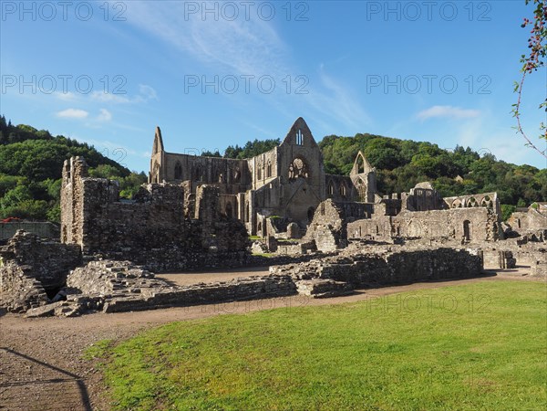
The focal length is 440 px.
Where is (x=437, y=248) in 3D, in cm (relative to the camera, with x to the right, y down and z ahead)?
(665, 176, 1775)

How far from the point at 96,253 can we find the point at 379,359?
13.3 meters

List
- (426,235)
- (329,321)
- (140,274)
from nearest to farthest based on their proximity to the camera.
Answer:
(329,321) → (140,274) → (426,235)

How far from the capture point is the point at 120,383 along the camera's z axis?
5.59 meters

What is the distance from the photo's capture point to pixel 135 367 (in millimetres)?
6133

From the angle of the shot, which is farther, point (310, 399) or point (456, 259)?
point (456, 259)

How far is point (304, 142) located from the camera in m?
67.2

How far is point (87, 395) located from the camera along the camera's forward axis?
17.5 ft

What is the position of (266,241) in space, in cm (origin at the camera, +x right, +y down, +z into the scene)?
(-49, 257, 3117)

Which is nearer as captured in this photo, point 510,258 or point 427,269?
point 427,269

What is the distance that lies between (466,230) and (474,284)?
18.7 m

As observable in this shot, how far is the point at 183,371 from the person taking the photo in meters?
5.99

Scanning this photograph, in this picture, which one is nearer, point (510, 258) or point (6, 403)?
point (6, 403)

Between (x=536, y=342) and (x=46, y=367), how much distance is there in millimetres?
7712

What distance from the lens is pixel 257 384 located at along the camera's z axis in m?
5.51

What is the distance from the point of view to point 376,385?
5.43m

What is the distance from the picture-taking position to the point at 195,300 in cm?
1108

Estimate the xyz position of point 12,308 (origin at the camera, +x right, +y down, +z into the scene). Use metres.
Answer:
(-6.24, 2.45, 10.43)

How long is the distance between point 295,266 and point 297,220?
42.3 m

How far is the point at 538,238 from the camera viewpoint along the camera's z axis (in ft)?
99.1

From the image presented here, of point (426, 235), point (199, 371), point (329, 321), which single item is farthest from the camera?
point (426, 235)

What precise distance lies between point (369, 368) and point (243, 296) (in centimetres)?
631

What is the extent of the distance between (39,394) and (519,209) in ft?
288
